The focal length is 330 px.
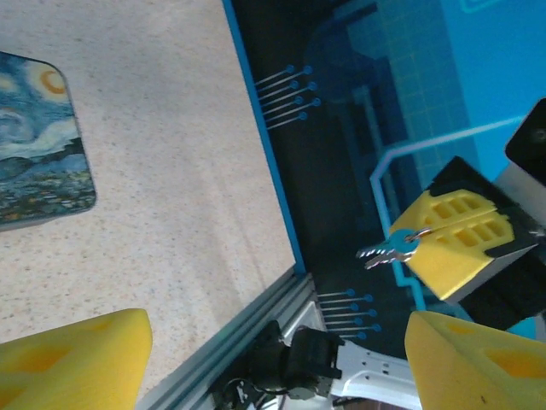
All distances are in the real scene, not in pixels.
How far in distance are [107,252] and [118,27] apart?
1.011 feet

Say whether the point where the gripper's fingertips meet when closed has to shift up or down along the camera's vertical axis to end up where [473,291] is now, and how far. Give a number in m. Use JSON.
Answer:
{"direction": "down", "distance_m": 0.021}

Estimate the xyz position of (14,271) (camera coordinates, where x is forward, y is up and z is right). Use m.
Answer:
(0.286, -0.058, -0.226)

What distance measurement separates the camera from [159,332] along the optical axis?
40.2 cm

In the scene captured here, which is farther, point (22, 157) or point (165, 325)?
point (165, 325)

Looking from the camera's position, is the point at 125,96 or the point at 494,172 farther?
the point at 494,172

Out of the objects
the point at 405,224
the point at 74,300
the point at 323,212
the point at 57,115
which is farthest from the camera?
the point at 323,212

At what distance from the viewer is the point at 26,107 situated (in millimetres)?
253

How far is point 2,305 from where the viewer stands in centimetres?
27.4

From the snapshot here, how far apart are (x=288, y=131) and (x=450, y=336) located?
74.0cm

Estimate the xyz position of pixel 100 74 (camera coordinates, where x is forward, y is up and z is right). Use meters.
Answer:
(0.408, 0.161, -0.214)

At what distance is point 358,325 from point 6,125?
2.493ft

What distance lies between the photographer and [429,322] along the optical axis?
0.079 meters

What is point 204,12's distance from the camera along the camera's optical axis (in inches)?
25.72

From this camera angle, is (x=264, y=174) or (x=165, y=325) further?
(x=264, y=174)

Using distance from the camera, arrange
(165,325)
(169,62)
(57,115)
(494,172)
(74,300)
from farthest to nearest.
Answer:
(494,172)
(169,62)
(165,325)
(74,300)
(57,115)

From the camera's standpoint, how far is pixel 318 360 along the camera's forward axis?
0.456 m

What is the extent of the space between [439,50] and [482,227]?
0.580 metres

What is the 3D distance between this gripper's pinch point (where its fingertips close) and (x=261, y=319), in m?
0.534

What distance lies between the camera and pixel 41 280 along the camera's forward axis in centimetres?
30.3

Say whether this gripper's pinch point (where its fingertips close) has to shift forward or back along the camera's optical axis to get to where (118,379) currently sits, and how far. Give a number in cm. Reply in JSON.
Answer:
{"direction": "back", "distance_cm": 1.7}

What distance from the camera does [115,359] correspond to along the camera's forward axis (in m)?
0.075

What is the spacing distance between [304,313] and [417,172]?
0.389 m

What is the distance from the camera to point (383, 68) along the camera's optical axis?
0.674m

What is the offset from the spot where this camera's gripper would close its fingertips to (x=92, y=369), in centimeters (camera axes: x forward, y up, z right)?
(-2.7, 0.1, -3.8)

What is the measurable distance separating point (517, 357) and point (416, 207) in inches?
4.89

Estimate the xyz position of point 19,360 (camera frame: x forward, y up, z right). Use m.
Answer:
(0.066, -0.031, -0.051)
